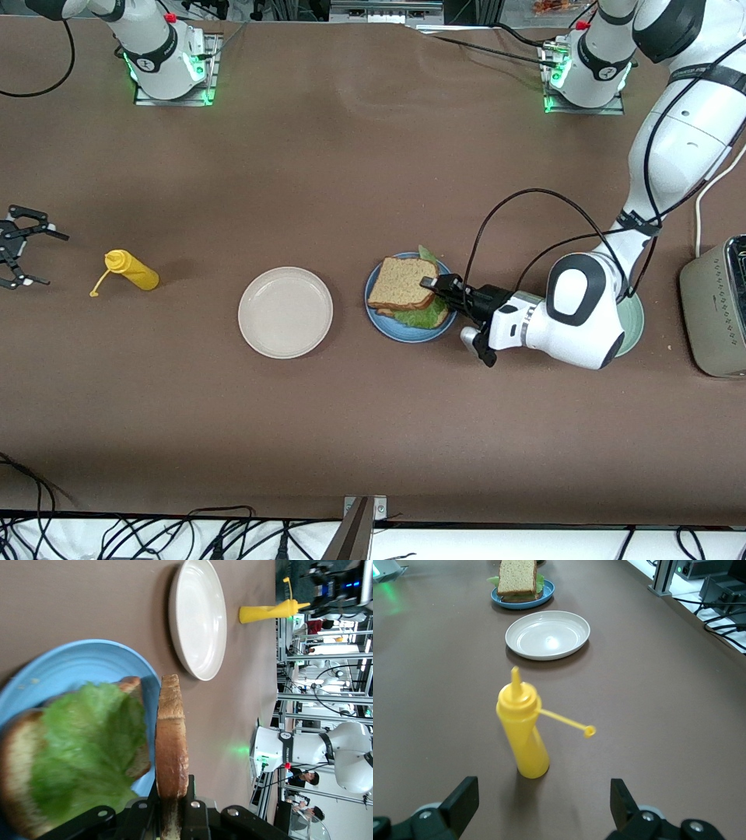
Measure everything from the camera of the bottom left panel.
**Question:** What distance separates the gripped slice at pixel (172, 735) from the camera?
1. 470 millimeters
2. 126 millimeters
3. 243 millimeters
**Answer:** 2

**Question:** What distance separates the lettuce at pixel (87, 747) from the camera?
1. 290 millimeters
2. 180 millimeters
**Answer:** 2

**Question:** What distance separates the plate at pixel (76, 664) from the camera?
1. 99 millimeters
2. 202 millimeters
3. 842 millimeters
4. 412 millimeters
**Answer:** 2

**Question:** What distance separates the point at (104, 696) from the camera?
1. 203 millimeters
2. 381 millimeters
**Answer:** 1

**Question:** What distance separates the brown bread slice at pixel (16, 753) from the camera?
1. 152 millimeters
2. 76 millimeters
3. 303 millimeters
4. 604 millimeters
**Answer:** 1

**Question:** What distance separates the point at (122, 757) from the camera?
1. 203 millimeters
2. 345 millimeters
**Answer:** 1

